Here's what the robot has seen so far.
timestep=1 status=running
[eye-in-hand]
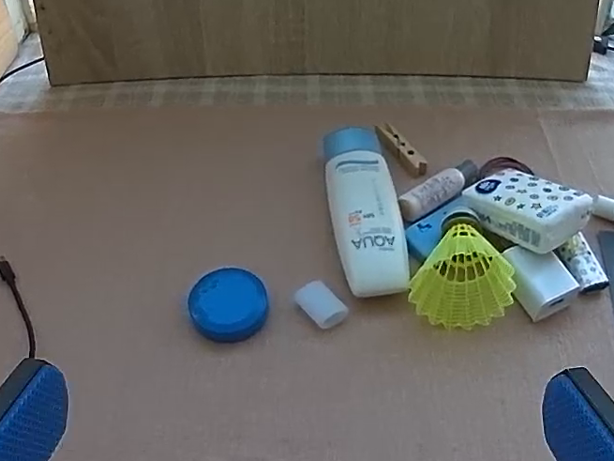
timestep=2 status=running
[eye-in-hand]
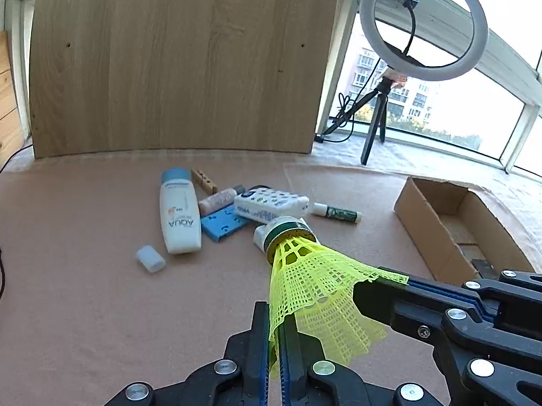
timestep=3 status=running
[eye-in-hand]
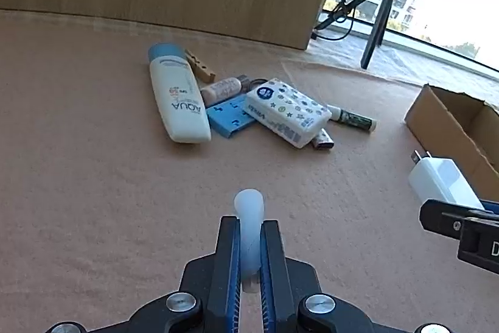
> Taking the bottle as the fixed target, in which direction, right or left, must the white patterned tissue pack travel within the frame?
left
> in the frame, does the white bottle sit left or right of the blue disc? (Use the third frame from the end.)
right
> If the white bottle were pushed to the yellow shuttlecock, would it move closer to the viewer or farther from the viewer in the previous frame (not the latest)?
closer
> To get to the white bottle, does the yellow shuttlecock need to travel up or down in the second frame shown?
up
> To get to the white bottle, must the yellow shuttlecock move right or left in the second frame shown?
left
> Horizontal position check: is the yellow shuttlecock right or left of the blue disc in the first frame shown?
right
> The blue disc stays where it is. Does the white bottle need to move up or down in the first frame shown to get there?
down
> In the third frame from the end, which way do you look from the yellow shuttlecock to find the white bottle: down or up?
up
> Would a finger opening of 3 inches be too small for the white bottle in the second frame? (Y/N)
N
